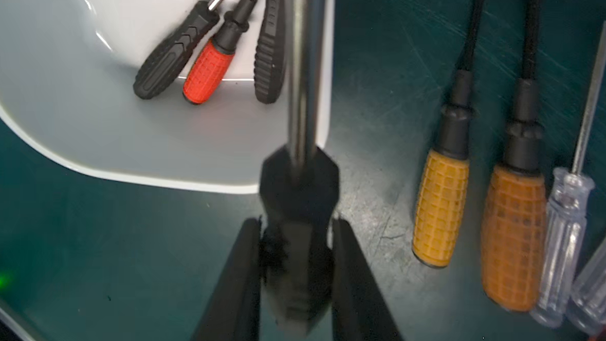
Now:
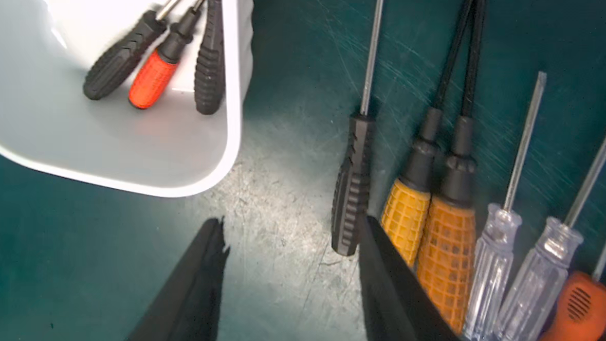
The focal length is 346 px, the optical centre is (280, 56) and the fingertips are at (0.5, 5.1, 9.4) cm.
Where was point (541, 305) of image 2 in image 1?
out of view
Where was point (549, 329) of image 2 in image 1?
out of view
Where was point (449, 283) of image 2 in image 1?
[521, 255]
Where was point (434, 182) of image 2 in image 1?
[493, 151]
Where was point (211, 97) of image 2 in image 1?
[273, 85]
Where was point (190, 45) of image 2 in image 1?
[247, 33]
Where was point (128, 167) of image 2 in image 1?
[182, 164]
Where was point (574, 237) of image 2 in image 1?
out of view
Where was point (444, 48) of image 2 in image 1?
[519, 6]
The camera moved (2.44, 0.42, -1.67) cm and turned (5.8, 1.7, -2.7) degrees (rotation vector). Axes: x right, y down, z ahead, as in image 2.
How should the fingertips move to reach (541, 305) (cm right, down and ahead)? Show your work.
Match in image 1: out of view, so can't triangulate
Estimated depth ≈ 17.0 cm
Right of the camera ≈ 12.8 cm
Down from the camera ≈ 11.5 cm
Offset = (right, down, depth) − fingertips = (12.8, 11.5, 17.0) − (0.5, 5.1, 9.4) = (12.3, 6.4, 7.6) cm
Would closing now pinch that exact spot? no
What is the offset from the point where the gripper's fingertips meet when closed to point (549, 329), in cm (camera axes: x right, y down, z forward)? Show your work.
Match in image 1: out of view, so can't triangulate
Estimated depth ≈ 16.9 cm
Right of the camera ≈ 13.1 cm
Down from the camera ≈ 12.5 cm
Offset = (right, down, depth) − fingertips = (13.1, 12.5, 16.9) − (0.5, 5.1, 9.4) = (12.6, 7.4, 7.5) cm
Would closing now pinch that exact spot? no
